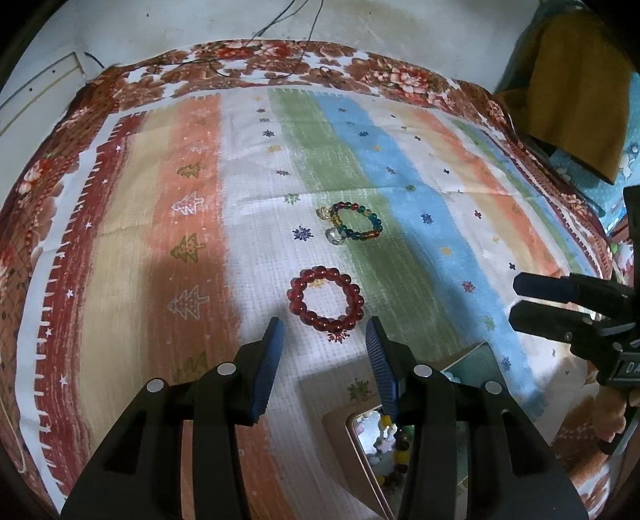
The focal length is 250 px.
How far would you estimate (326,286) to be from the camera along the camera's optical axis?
0.803 feet

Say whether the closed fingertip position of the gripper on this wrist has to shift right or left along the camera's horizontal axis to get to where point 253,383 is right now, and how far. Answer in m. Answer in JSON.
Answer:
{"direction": "left", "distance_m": 0.024}

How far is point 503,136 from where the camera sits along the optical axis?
803mm

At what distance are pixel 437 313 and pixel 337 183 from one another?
0.729 feet

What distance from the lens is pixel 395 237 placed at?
1.017 feet

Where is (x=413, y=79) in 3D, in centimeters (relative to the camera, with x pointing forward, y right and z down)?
(73.1, 35.5, -73.9)

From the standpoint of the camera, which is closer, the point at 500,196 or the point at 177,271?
the point at 177,271

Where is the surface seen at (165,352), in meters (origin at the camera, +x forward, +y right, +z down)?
(0.174, -0.139, 0.077)

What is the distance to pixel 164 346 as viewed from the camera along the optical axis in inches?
6.93

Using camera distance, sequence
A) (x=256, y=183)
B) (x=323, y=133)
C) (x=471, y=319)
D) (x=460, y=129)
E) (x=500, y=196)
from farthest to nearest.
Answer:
(x=460, y=129) → (x=500, y=196) → (x=323, y=133) → (x=256, y=183) → (x=471, y=319)

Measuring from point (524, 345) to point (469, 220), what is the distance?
0.757ft

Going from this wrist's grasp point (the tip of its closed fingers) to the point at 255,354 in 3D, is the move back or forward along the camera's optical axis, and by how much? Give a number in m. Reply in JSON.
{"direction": "back", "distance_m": 0.040}

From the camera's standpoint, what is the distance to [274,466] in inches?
5.67

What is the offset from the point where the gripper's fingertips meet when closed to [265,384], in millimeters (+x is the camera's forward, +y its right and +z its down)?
(-48, -22, 10)

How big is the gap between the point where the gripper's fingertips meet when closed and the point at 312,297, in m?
0.107

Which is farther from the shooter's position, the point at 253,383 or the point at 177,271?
the point at 177,271

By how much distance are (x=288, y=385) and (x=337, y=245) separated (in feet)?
0.530

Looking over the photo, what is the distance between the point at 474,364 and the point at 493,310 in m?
0.134

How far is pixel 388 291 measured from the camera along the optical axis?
26.4 centimetres

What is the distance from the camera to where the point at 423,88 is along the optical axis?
0.747m

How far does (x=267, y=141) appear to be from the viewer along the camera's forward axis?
0.369m

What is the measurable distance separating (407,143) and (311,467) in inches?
22.32

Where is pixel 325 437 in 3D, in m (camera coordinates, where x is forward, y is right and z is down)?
(0.169, 0.001, 0.144)

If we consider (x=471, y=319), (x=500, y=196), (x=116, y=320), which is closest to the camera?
(x=116, y=320)

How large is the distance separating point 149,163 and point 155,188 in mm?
73

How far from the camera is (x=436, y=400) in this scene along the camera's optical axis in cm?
6.2
